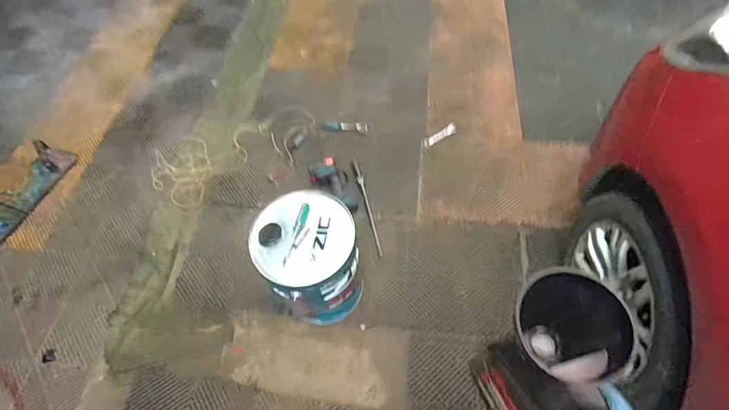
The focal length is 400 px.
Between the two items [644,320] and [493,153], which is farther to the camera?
[493,153]

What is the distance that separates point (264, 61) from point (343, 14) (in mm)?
565

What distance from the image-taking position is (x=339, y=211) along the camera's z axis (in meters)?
1.15

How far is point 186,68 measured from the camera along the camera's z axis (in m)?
2.04

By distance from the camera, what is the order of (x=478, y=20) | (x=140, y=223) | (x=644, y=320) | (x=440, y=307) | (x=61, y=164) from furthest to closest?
(x=478, y=20), (x=61, y=164), (x=140, y=223), (x=440, y=307), (x=644, y=320)

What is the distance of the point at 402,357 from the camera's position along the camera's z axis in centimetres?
128.7

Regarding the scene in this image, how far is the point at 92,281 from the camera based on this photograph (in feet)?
4.93

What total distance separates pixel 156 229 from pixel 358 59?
1.24 metres

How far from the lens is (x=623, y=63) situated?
169.7 centimetres

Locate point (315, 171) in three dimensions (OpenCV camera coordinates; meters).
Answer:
(-0.200, -0.135, 1.635)

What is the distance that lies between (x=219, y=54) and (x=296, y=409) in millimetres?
1737

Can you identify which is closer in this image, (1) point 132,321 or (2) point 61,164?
(1) point 132,321

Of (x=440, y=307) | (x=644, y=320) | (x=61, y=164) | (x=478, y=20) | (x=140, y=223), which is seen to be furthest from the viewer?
(x=478, y=20)

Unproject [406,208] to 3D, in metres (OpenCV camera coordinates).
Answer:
(0.163, 0.015, 1.574)

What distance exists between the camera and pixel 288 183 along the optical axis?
1671 mm

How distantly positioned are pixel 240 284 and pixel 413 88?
3.857 feet

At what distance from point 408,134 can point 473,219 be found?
0.48 meters

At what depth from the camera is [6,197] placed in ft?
5.56

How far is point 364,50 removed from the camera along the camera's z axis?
2.08m

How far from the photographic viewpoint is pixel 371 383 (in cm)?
126.8

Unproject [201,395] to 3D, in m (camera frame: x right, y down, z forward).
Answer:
(-0.514, 0.599, 1.273)

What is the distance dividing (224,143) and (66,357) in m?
0.98

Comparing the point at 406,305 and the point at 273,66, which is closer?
the point at 406,305
